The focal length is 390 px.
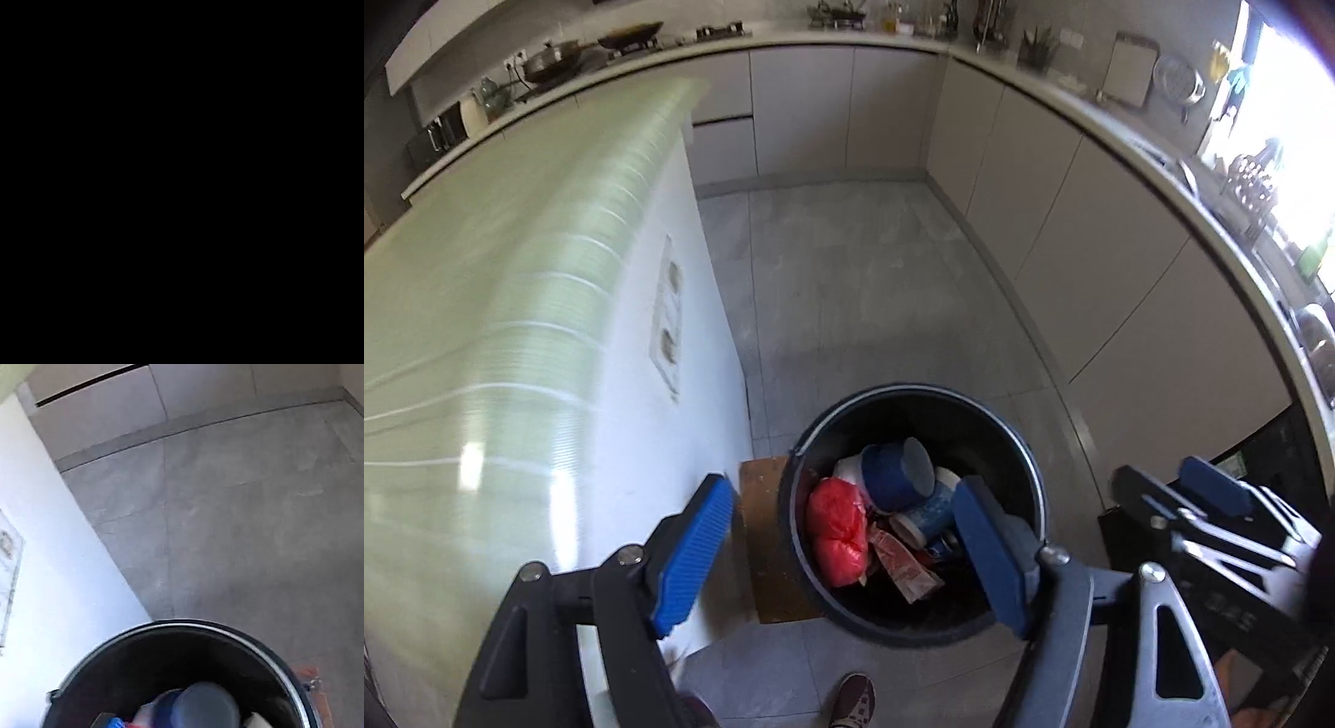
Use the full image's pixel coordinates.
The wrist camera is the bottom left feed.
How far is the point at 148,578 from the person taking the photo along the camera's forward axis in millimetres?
1328

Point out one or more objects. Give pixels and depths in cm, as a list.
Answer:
- bowl (205,722): 34.4 cm
- bin (306,719): 24.9 cm

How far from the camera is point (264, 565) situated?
1.22m

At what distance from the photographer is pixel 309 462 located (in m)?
1.50

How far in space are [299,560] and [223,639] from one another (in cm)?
93.4

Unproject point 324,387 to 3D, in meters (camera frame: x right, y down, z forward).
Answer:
(0.672, -0.828, 1.752)

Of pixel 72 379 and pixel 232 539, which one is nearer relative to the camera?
pixel 232 539

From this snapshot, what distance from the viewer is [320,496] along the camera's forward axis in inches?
53.38

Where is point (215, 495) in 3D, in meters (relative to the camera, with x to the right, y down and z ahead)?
(0.130, -0.200, 1.522)

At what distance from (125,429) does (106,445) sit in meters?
0.14

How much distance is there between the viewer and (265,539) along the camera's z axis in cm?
129.1

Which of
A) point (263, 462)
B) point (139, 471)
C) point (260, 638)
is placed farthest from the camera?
point (139, 471)

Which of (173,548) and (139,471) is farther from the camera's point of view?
(139,471)

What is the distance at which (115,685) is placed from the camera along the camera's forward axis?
0.36 meters

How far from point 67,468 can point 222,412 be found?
2.833 ft

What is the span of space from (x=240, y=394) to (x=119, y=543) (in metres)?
0.94

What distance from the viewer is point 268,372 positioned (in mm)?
1703

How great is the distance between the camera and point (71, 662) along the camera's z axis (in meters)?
0.62
